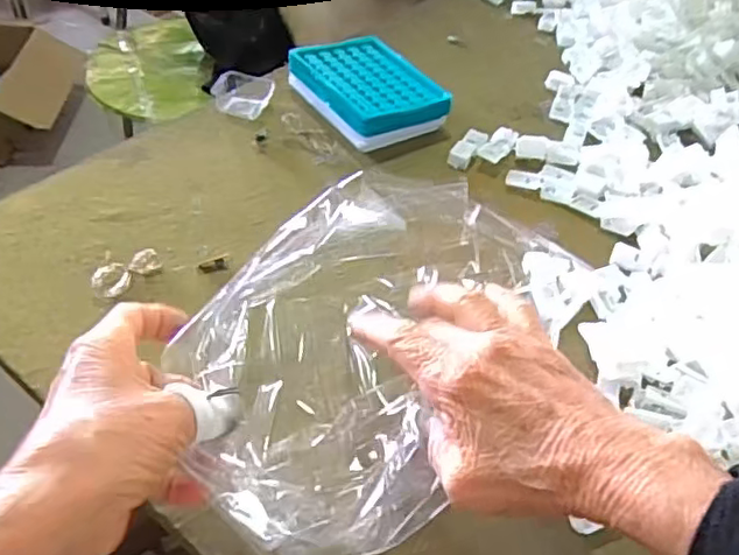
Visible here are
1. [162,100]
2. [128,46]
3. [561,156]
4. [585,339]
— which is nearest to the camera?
[585,339]

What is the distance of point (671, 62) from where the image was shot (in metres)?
0.72

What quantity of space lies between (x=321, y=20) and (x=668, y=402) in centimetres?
88.5

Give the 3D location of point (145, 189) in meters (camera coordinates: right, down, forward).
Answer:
(-0.175, -0.069, 0.550)

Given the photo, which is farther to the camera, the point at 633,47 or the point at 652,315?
the point at 633,47

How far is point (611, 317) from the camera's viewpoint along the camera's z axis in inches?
18.86

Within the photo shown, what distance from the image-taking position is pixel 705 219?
522 millimetres

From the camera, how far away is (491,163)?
0.60 metres

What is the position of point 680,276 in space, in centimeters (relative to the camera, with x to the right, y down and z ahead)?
(22.0, 0.0, 50.1)

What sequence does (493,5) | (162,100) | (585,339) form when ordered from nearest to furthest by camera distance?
(585,339) < (493,5) < (162,100)

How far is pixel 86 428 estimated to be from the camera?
10.65 inches

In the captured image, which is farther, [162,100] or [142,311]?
[162,100]

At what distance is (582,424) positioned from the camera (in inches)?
11.44

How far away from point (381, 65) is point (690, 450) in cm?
47.3

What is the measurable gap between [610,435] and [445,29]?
0.62m

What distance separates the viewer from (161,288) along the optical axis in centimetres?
48.0

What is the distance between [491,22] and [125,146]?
1.461 feet

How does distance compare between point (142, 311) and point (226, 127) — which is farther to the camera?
point (226, 127)

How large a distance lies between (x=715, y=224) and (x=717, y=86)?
0.866 feet

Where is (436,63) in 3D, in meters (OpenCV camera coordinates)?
(0.071, -0.227, 0.747)

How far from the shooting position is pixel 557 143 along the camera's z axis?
0.62 metres

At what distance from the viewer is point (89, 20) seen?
2.28 m

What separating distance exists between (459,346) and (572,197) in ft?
0.95
